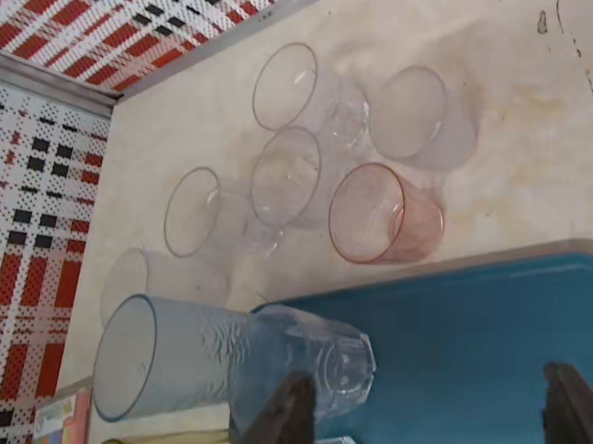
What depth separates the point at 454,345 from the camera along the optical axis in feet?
1.211

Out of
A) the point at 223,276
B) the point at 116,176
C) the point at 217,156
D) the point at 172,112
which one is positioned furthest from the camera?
the point at 116,176

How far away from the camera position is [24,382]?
2.774ft

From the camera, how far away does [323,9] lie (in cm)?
56.9

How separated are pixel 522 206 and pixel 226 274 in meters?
0.353

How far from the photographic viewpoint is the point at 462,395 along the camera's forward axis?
0.358 metres

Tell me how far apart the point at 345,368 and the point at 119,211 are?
50.2 centimetres

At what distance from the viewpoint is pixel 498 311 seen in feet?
1.139

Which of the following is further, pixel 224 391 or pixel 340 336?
pixel 224 391

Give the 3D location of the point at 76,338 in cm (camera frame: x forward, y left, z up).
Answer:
(77.4, 28.0, -13.8)

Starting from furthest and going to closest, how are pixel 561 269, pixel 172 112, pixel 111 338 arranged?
pixel 172 112
pixel 111 338
pixel 561 269

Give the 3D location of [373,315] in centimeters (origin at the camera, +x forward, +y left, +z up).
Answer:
(42.9, -7.1, -7.6)

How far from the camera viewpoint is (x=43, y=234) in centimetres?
88.5

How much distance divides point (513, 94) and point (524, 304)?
0.542ft

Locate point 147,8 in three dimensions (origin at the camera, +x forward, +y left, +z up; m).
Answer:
(0.719, 0.205, 0.289)

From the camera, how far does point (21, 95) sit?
883 millimetres

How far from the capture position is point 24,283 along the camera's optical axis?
859mm

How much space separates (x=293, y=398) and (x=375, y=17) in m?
0.487

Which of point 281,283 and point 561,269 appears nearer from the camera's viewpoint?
point 561,269

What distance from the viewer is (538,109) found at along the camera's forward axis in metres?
0.351

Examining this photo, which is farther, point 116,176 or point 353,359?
point 116,176

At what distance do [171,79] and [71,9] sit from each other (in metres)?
0.150

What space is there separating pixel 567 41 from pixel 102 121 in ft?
2.545
